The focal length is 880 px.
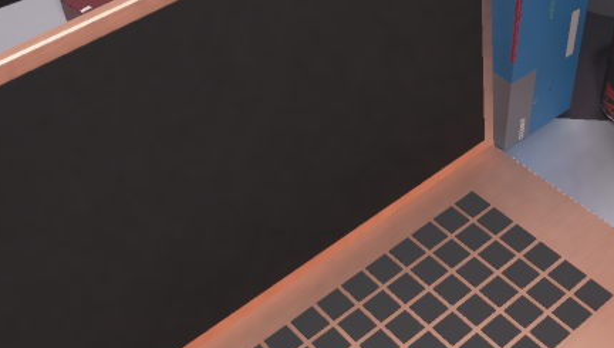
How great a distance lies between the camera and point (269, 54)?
433 mm

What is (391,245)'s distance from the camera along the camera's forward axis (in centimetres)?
54.2

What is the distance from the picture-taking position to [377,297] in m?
0.514

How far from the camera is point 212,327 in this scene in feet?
1.642

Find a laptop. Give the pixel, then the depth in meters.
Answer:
(293, 232), 0.507 meters

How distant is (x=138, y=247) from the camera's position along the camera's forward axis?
43.8 cm

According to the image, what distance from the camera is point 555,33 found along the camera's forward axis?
1.837 feet

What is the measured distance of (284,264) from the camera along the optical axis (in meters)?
0.515

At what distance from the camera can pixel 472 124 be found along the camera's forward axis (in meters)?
0.570

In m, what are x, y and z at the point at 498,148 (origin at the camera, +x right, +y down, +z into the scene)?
(0.130, -0.017, 0.594)
